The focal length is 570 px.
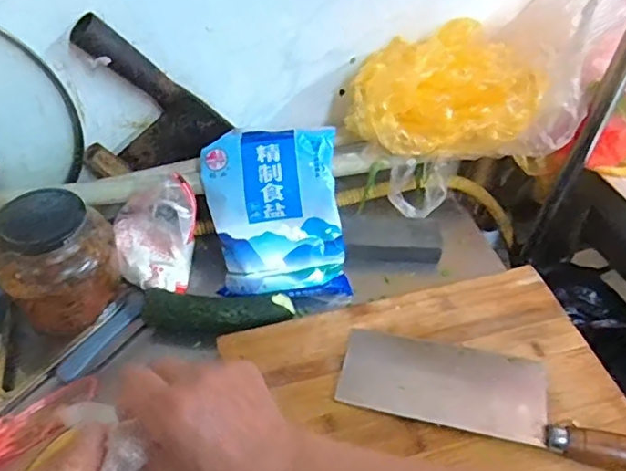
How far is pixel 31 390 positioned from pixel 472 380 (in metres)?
0.42

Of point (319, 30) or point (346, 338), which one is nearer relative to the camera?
point (346, 338)

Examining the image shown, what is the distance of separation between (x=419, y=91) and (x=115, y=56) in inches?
12.10

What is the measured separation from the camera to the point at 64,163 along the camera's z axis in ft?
2.11

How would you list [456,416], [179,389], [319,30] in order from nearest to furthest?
[179,389], [456,416], [319,30]

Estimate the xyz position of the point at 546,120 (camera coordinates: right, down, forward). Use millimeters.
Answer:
(242, -120, 594)

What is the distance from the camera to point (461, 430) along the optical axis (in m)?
0.50

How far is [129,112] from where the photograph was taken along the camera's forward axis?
0.63 m

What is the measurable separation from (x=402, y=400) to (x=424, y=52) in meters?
0.35

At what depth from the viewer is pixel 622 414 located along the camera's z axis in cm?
51.7

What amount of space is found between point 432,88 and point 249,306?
0.29 meters

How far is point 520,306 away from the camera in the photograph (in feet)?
1.95

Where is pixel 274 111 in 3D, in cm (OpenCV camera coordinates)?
(-4.5, -14.5, 66.6)

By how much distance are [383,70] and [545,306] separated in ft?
0.99

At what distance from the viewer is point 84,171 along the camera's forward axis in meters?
0.66

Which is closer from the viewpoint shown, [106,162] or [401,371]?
[401,371]

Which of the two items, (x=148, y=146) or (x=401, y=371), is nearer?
(x=401, y=371)

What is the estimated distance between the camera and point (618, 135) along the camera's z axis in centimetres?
66.1

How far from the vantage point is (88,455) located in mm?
308

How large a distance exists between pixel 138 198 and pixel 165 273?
87 mm

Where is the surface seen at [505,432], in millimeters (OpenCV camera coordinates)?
(168, 172, 497)

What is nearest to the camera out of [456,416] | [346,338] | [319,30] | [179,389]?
[179,389]

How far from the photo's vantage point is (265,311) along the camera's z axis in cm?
59.1
